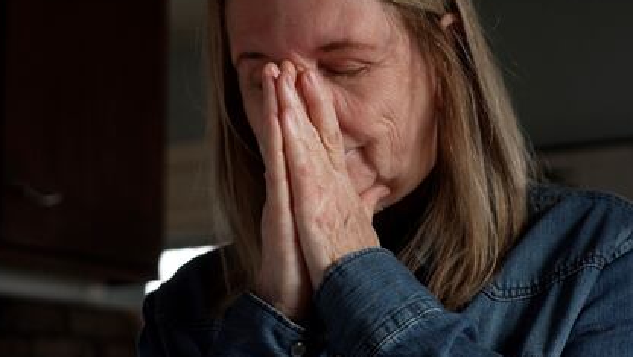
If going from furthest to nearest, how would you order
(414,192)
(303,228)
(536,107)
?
1. (536,107)
2. (414,192)
3. (303,228)

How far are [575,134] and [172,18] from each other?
1.34 m

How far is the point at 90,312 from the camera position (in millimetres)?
2356

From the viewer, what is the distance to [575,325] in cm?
81

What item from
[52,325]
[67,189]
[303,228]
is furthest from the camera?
[52,325]

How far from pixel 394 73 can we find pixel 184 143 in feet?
9.87

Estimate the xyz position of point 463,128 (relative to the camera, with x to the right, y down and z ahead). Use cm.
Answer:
(12, -4, 92)

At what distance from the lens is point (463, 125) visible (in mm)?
918

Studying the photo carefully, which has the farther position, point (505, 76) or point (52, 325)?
point (505, 76)

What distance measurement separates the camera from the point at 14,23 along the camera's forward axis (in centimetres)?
176

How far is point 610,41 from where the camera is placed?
131 inches

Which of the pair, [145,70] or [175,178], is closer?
[145,70]

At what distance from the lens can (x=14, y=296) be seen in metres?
1.89

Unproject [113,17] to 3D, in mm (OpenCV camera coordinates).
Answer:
(-355, -282, 1995)

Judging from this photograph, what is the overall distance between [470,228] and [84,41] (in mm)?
1169

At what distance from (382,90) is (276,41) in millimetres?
90

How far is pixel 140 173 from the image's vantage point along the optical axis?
79.1 inches

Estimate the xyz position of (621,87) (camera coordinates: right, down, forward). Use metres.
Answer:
(0.88, -0.26, 3.31)

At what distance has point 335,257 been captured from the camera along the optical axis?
0.82 m

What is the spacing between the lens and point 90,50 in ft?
6.32

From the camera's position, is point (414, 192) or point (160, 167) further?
point (160, 167)

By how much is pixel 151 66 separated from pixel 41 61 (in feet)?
1.01

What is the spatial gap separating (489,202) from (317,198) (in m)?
0.17
